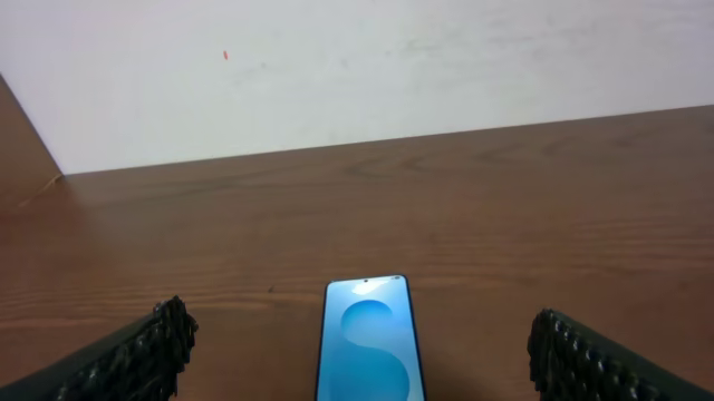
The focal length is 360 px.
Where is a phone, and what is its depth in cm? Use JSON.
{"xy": [370, 365], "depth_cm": 25.8}
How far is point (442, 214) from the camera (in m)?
0.42
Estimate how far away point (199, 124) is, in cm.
59.6
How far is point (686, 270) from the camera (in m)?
0.31
